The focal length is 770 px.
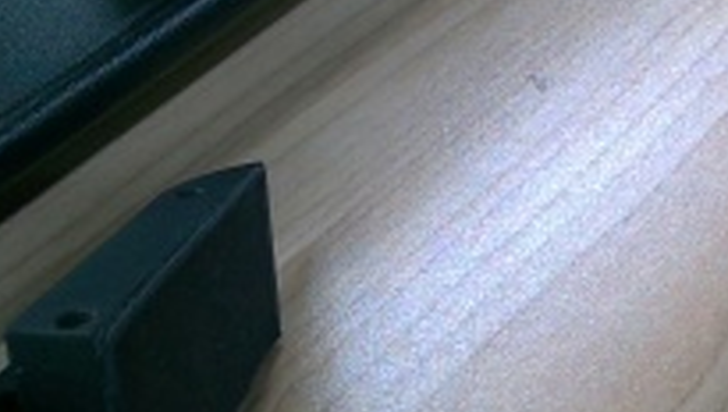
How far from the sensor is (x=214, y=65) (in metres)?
0.125

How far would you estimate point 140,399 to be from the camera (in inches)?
2.72

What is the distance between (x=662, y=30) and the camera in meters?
0.115

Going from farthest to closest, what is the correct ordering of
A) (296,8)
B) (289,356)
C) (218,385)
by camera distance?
(296,8)
(289,356)
(218,385)

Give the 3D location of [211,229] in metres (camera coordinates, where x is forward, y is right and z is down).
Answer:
(0.080, -0.014, 0.002)

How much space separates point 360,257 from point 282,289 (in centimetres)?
1.1

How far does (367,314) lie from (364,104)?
0.033m

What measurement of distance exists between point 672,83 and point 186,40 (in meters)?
0.070

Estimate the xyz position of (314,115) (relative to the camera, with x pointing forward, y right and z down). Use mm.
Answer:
(119, -7, -14)

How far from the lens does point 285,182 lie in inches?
4.53

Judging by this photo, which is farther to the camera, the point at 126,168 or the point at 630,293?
the point at 126,168

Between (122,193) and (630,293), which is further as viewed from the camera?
(122,193)

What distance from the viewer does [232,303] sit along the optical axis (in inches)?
3.34

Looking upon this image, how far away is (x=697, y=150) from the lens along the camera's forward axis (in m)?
0.105

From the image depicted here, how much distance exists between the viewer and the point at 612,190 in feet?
0.345

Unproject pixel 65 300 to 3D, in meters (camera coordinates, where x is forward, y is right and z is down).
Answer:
(0.070, -0.024, 0.008)

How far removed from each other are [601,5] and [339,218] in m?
0.054

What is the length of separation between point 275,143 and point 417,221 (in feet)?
0.082

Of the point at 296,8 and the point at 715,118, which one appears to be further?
the point at 296,8

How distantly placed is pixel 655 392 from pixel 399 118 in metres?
0.053

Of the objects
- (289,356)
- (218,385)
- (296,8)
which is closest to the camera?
(218,385)

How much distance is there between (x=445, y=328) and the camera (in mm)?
102

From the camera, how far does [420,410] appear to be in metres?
0.098
